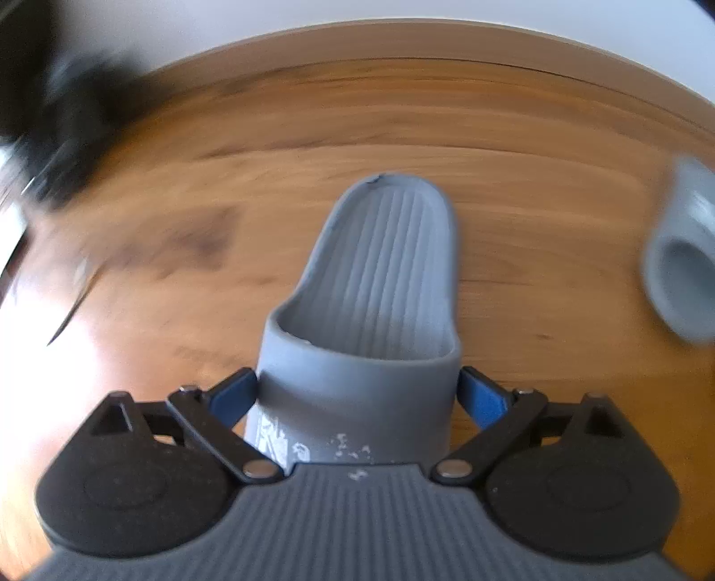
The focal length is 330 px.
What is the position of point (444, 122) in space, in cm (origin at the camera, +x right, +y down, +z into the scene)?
(9.0, -18.8, 30.5)

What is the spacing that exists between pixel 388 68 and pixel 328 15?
0.123 meters

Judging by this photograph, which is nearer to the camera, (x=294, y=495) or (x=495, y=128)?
(x=294, y=495)

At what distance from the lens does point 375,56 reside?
378mm

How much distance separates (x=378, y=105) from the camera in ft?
1.077

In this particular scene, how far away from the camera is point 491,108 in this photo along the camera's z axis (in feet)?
1.015

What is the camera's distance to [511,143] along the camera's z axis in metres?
0.284

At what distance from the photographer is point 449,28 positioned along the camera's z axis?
320 mm

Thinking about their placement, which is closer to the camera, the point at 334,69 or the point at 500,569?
the point at 500,569

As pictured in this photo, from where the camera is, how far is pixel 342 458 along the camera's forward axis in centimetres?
11.9

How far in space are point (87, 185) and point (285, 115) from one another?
360 mm

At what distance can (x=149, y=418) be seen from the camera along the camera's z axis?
7.9 centimetres

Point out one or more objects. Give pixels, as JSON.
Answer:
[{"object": "grey slide", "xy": [371, 313]}]

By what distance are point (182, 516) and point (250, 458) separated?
0.074ft

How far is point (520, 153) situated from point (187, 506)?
0.353 m

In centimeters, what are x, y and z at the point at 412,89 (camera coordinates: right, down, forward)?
(6.5, -25.4, 33.7)

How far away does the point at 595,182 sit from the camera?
0.258 metres

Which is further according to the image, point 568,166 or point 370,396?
point 568,166
